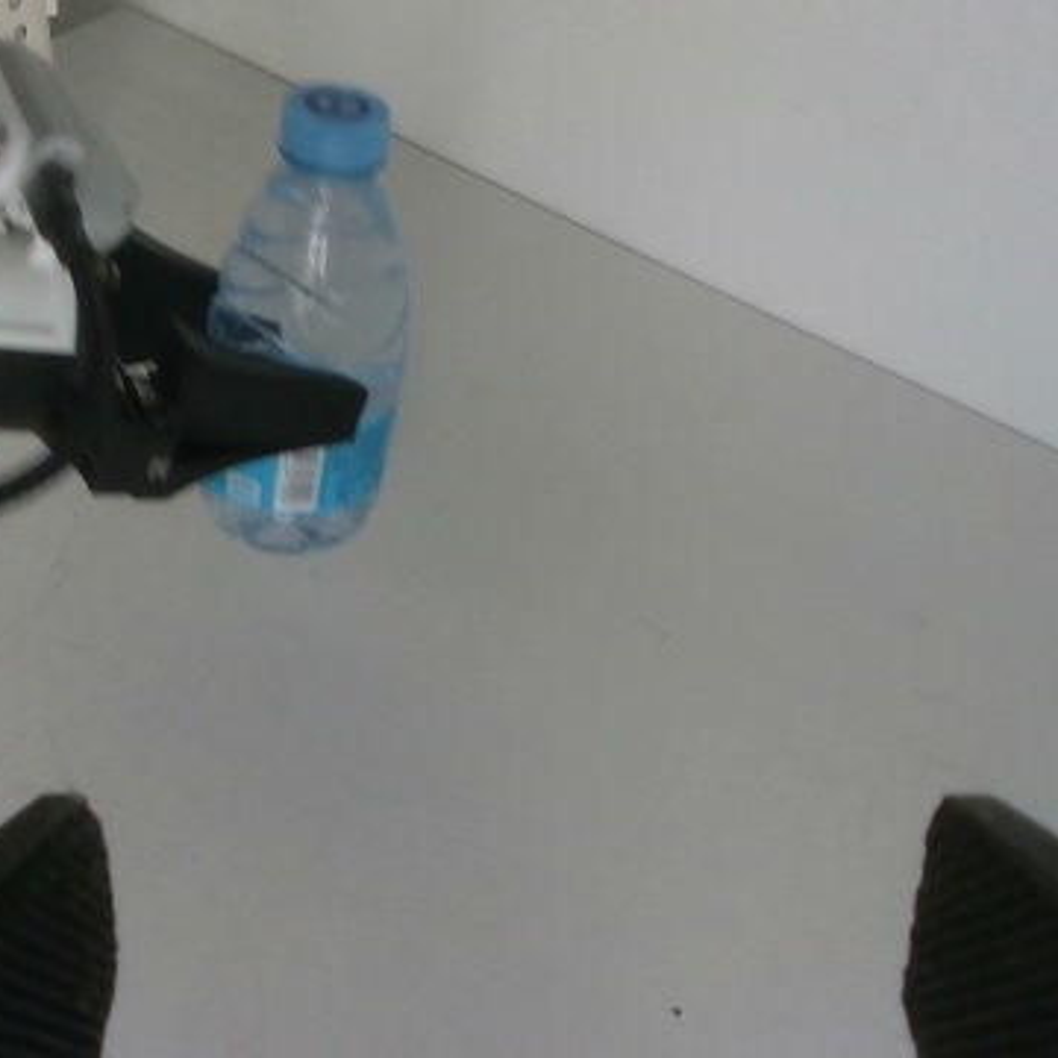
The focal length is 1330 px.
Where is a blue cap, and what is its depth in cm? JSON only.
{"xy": [336, 121], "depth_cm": 38.5}
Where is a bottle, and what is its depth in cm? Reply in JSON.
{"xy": [310, 307], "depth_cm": 40.8}
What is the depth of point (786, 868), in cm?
47.5
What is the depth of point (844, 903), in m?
0.466
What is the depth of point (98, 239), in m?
0.349
